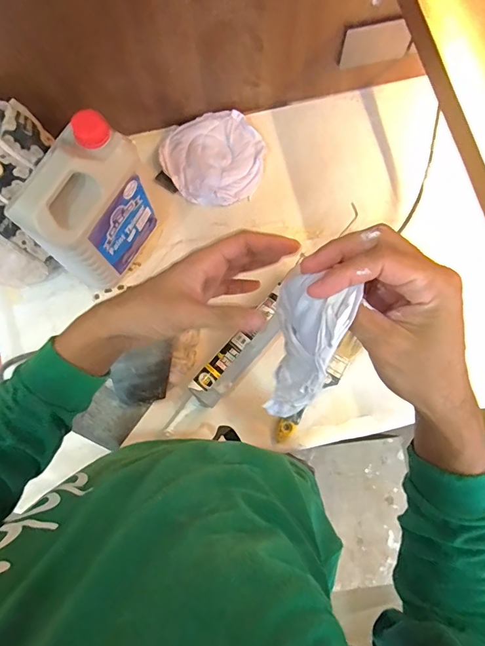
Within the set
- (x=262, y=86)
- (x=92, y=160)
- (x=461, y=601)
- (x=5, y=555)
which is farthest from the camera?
(x=262, y=86)

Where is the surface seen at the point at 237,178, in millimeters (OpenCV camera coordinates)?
(-9, -253, 752)

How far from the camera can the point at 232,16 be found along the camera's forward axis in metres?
0.592

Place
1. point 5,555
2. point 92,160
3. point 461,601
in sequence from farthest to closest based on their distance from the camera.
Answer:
point 92,160, point 461,601, point 5,555

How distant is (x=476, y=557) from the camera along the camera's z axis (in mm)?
312

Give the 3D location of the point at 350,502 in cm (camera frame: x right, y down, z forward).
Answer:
(27.1, 45.3, 108.0)

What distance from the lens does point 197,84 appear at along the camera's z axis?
27.40 inches

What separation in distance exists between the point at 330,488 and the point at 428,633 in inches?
31.67

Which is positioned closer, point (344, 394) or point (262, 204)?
point (344, 394)

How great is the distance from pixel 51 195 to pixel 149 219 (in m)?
0.193

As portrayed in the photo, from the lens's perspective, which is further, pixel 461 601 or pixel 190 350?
pixel 190 350

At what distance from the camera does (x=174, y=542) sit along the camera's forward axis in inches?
11.15

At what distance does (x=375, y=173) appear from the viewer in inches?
29.94

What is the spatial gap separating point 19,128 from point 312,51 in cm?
45.7

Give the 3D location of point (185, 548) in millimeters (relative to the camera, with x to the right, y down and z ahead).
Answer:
(-37, 145, 277)

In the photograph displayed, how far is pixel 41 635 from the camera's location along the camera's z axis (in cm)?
20.7

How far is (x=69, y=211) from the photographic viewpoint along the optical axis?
1.749ft

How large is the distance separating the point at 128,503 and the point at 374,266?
0.828 ft

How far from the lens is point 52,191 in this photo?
0.514 m

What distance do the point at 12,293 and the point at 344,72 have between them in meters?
0.671

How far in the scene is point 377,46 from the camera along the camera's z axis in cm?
68.8

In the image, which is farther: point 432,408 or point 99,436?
point 99,436

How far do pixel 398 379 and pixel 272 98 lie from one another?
64.8 cm
